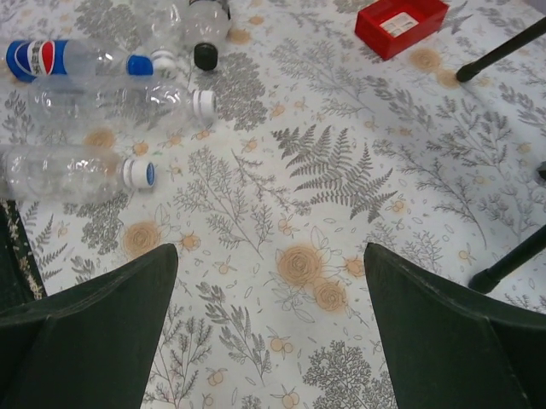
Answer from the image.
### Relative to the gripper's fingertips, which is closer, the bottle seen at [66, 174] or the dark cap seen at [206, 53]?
bottle

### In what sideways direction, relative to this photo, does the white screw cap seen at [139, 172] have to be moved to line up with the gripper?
right

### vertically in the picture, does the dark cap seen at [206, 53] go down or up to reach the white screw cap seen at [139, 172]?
down

